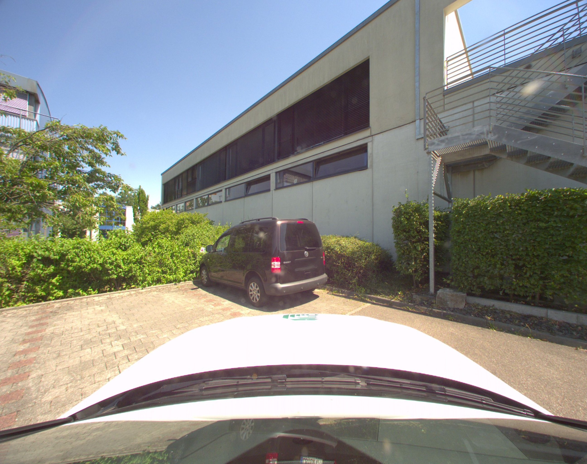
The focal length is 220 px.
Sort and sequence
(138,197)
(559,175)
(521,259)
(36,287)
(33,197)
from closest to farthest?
(521,259), (559,175), (36,287), (33,197), (138,197)

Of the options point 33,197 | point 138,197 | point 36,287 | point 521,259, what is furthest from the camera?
point 138,197

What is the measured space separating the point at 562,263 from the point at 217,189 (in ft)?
56.3

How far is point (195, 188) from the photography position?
2022cm

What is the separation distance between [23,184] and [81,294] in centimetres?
448

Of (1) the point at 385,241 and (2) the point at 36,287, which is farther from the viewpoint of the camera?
(1) the point at 385,241

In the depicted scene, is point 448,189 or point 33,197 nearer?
point 448,189

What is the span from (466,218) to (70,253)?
8.62m

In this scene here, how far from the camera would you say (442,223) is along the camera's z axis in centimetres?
521

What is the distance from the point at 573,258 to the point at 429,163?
267cm

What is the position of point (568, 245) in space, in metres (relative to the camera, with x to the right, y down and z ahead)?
(4.05, 0.22, 3.29)

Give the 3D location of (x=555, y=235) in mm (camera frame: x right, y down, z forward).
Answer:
(3937, 71, 3358)

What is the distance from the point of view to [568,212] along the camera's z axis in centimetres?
326

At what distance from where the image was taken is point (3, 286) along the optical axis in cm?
456

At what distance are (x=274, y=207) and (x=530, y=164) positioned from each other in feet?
31.4

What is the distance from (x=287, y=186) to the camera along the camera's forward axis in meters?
11.3

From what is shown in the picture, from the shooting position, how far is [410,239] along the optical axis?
16.1 feet

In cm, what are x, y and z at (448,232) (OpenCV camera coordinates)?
(297, 4, 432)

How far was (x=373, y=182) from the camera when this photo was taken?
26.0ft

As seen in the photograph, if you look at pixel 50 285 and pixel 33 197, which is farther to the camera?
pixel 33 197

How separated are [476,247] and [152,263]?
8132 mm

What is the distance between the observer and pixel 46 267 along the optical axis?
4.99m

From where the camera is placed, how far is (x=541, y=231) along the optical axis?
3.45 m
